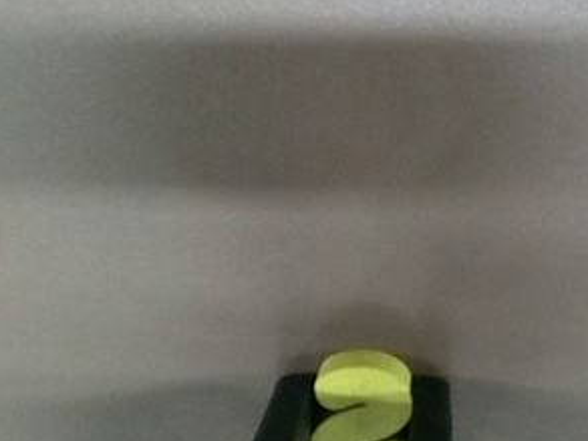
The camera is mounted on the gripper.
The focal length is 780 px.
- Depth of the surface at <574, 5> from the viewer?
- 132 mm
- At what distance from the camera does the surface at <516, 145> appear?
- 141 mm
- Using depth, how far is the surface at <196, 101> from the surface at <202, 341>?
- 48 mm
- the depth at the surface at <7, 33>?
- 151 mm
